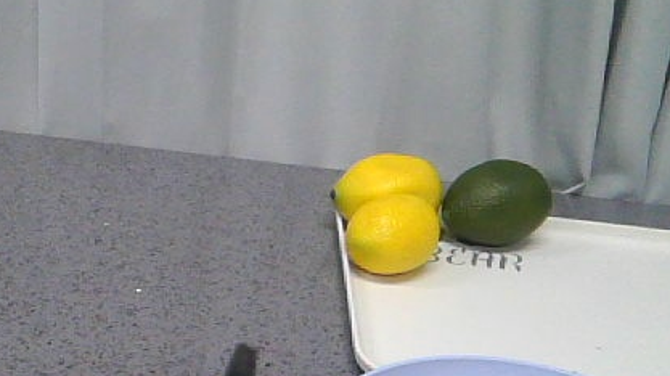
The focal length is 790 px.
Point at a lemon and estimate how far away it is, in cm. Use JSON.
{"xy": [394, 230], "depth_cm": 54.2}
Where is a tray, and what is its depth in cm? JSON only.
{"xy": [619, 306], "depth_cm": 56.1}
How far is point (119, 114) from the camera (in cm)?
75.5
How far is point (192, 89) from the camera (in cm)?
74.0
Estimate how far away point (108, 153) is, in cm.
74.9
